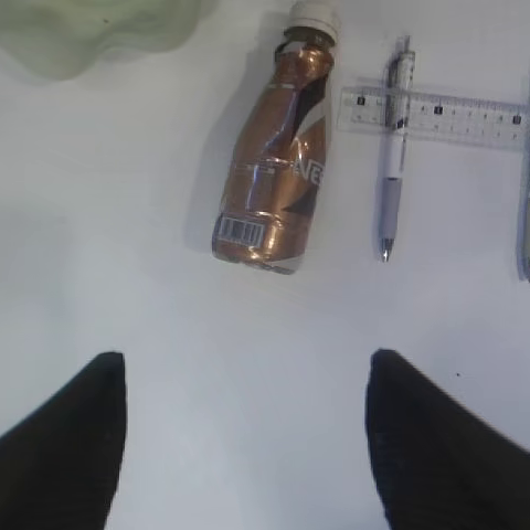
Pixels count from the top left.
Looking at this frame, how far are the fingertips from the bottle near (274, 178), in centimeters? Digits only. 20.6
